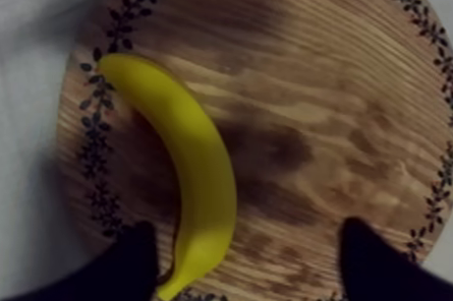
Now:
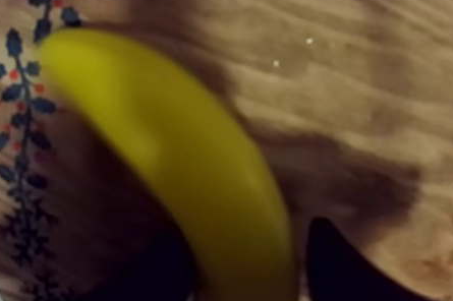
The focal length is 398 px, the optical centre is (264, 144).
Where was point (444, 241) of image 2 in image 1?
[342, 174]
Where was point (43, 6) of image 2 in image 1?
[113, 37]
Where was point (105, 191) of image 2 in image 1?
[141, 133]
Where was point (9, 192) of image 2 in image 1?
[87, 133]
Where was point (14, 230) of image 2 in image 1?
[87, 155]
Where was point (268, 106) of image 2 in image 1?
[224, 89]
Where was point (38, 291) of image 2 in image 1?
[95, 196]
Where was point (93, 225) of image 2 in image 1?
[133, 152]
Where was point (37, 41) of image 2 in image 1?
[108, 53]
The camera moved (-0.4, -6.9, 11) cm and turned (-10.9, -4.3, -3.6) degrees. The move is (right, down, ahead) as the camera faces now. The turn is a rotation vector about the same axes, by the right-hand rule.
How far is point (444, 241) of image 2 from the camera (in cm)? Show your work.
In image 1: (342, 174)
Lens distortion: too large to triangulate
Depth: about 15.8 cm
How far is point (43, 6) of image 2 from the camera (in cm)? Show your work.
In image 1: (113, 37)
Lens distortion: too large to triangulate
Depth: about 9.7 cm
